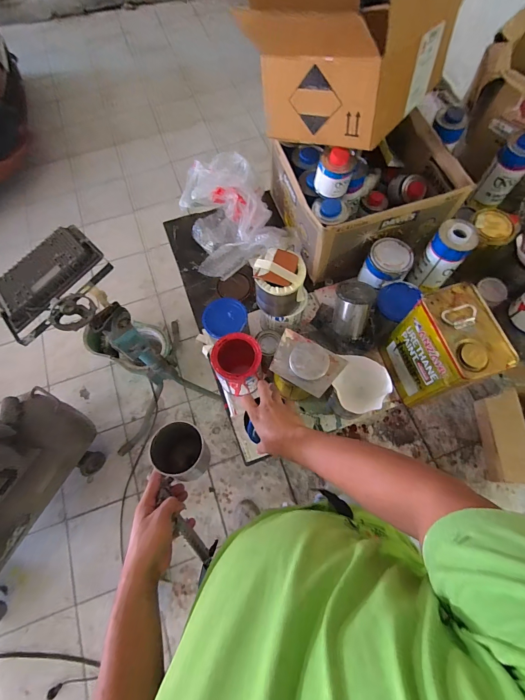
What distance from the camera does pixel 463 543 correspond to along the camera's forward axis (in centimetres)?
26.2

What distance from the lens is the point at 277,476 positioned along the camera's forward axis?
4.689 ft

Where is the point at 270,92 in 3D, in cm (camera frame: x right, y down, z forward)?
(1.6, -52.1, 66.2)

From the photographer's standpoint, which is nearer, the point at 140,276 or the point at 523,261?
the point at 523,261

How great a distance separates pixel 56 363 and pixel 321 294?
149.8 centimetres

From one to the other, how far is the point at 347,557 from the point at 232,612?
11.8cm

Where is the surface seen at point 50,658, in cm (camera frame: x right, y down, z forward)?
(-79.8, 116.1, 123.2)

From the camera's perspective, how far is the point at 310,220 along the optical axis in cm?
74.0

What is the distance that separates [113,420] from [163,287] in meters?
0.76

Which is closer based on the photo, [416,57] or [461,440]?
[416,57]

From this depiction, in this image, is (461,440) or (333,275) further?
(461,440)

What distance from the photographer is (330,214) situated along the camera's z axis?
0.74 meters

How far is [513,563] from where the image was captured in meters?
0.23

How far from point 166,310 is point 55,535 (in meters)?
1.09

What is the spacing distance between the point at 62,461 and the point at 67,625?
2.197 feet

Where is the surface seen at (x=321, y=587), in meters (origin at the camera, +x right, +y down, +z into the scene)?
(0.051, 0.204, 0.281)

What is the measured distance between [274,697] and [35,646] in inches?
63.07

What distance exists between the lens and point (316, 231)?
0.74 m

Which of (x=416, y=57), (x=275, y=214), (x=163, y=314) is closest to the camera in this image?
(x=416, y=57)

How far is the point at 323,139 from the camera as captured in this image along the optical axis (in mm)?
669

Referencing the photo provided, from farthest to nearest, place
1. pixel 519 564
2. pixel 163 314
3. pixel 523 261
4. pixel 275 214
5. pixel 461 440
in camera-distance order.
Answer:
pixel 163 314 > pixel 461 440 > pixel 275 214 > pixel 523 261 > pixel 519 564

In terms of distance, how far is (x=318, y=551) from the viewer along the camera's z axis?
32.8 cm

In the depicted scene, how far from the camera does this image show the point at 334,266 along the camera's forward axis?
33.63 inches
